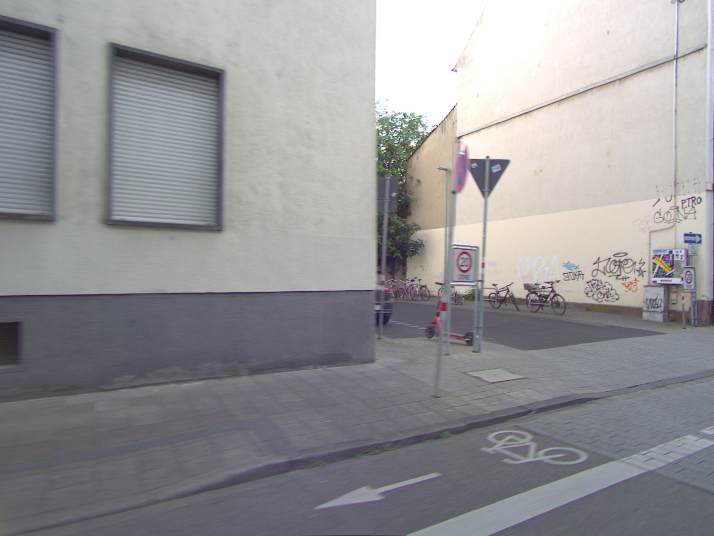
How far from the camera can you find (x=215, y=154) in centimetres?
577

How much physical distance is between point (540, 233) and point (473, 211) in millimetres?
3807

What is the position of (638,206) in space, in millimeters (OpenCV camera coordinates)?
(9362, -1980, 14589)

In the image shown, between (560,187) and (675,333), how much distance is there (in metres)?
7.61

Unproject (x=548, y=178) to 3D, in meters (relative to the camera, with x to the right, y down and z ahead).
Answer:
(7.60, -3.40, 17.48)

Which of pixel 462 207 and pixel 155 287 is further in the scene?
pixel 462 207

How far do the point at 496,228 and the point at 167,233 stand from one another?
1666 cm

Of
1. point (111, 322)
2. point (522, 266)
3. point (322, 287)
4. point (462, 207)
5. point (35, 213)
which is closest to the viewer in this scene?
point (35, 213)

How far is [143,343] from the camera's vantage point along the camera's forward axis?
212 inches

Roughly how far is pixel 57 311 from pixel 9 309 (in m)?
0.43

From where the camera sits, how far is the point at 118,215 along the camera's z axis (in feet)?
17.7

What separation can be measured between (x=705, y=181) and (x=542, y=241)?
5614 millimetres

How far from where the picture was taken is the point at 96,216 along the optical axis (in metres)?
5.12

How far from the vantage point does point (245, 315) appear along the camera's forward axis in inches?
237

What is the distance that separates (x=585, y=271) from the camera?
53.0 feet

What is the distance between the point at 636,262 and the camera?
1461 centimetres

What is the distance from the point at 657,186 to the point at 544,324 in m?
6.58

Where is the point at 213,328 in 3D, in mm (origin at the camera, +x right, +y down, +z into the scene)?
(-1882, 762, 5770)

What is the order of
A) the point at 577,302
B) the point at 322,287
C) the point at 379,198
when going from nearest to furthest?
the point at 322,287 < the point at 379,198 < the point at 577,302

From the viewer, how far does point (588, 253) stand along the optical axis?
1605 cm

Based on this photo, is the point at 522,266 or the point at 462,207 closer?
the point at 522,266

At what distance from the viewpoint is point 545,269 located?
1758 cm

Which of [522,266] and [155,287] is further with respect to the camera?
[522,266]
